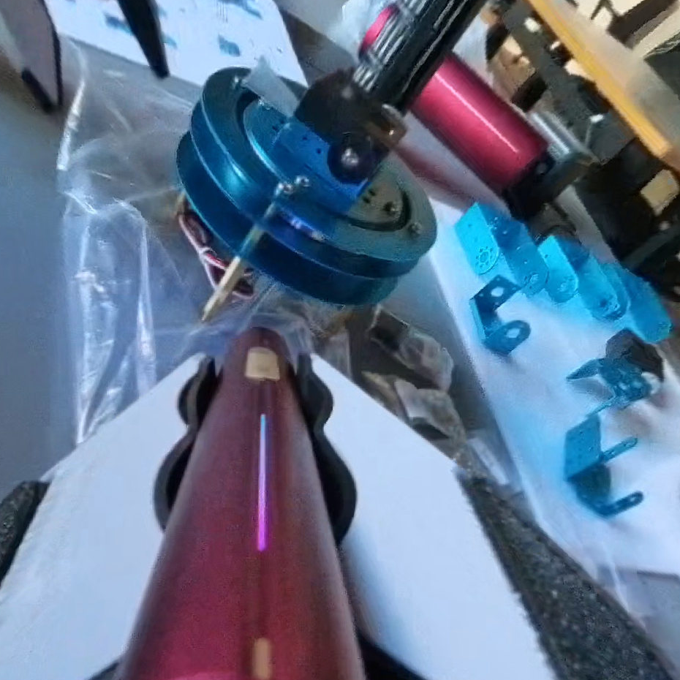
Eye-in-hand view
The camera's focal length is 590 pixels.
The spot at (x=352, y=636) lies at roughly 0.061 m from the camera.
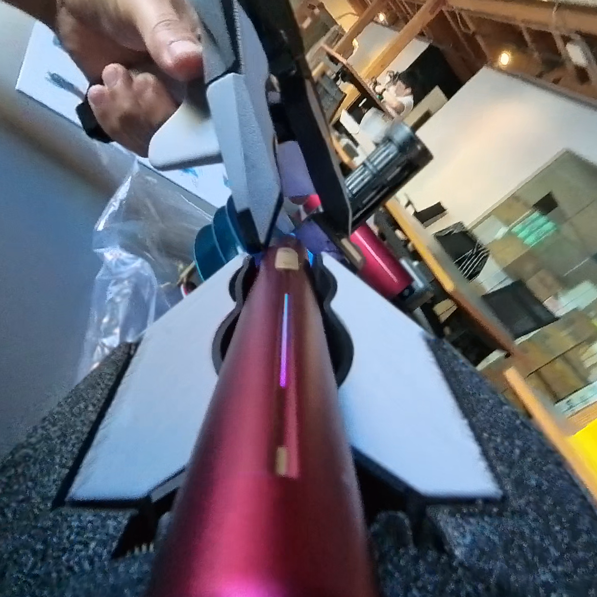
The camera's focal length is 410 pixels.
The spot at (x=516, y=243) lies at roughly 4.986 m from the camera.
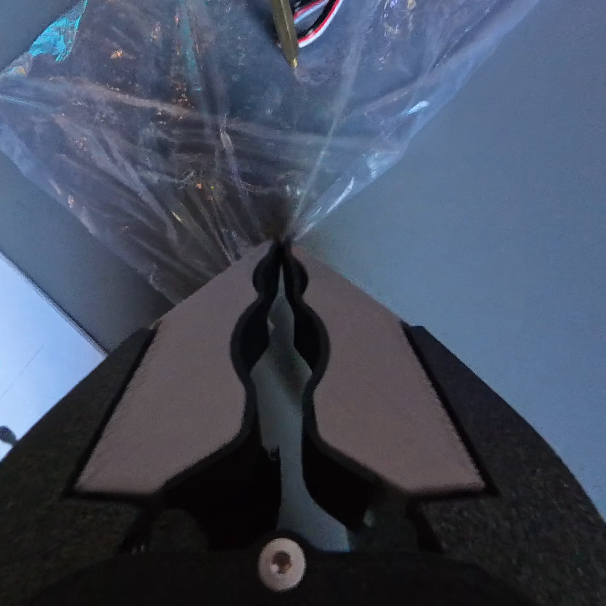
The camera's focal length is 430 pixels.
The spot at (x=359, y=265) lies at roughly 0.151 m from the camera.
